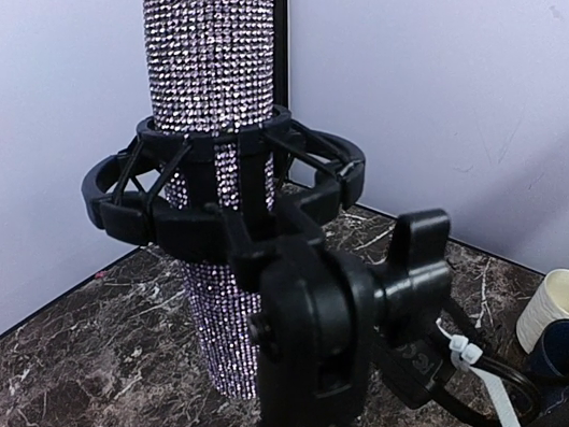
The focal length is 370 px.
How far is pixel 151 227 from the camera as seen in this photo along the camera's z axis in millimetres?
93

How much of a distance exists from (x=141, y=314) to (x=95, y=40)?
382mm

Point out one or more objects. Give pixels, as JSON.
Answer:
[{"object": "shock mount", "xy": [125, 184]}]

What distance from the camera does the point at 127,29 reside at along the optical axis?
46.4 cm

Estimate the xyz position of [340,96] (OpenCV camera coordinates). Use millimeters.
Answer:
(107, -227, 685)

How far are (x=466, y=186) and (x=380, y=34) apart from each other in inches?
12.03

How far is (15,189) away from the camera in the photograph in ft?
1.328

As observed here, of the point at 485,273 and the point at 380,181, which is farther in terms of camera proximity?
the point at 380,181

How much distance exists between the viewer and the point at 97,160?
499mm

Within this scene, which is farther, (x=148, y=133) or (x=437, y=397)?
(x=437, y=397)

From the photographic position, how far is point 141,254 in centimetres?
56.1

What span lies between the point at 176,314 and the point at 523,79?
60.4 cm

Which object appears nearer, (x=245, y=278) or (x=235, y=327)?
(x=245, y=278)

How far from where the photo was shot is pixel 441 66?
53.5 cm

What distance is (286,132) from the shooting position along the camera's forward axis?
0.113 metres

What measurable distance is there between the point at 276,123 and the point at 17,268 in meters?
0.510

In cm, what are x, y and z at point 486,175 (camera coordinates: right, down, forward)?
(34.2, -6.6, 56.1)

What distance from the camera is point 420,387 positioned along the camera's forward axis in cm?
12.4
